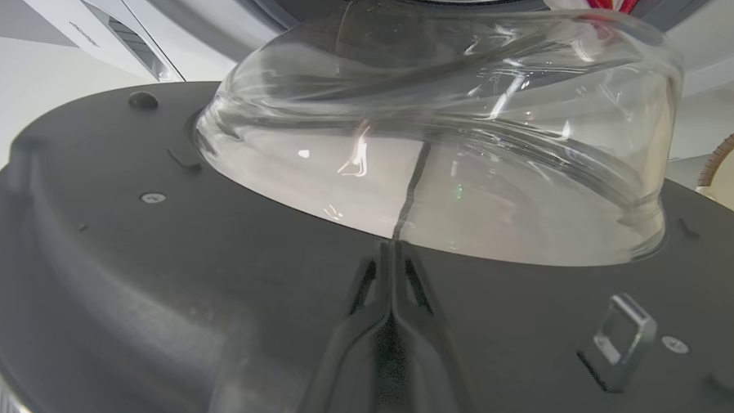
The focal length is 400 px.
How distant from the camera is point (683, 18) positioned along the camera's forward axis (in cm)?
28.9

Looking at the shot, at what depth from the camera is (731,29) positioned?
0.290 m

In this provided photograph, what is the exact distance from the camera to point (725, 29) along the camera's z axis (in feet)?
0.960

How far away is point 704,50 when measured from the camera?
318 millimetres
